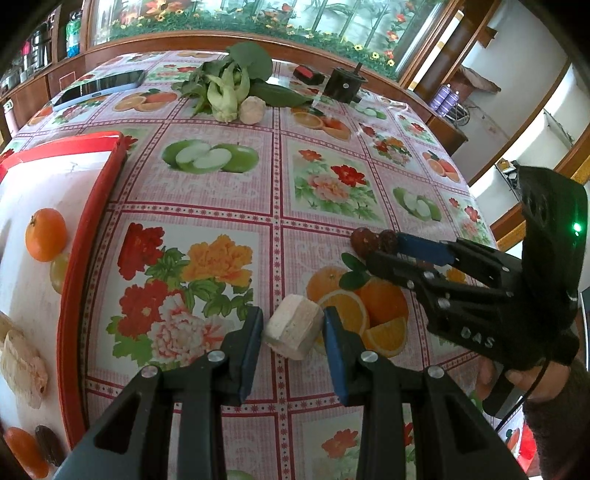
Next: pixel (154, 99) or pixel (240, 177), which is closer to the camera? pixel (240, 177)
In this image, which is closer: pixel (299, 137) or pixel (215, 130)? pixel (215, 130)
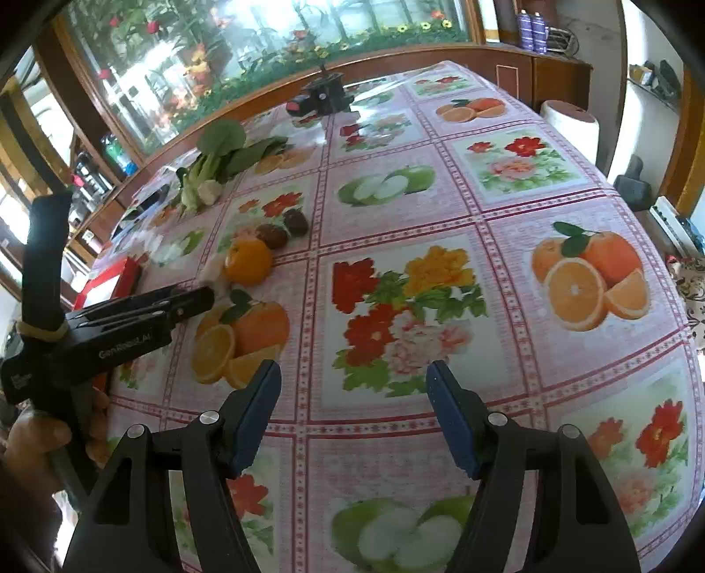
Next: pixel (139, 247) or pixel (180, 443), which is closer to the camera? pixel (180, 443)
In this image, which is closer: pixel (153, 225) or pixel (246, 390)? pixel (246, 390)
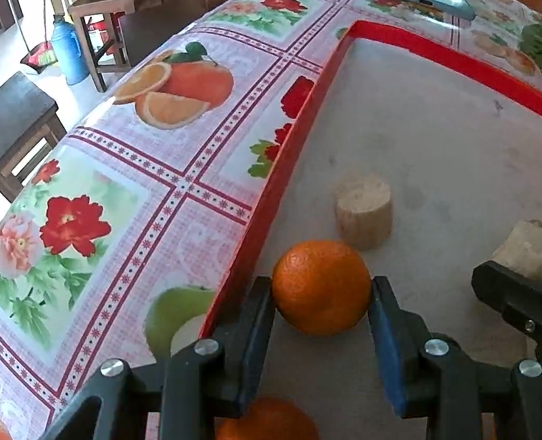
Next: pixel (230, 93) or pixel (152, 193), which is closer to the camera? pixel (152, 193)
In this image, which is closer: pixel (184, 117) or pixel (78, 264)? pixel (78, 264)
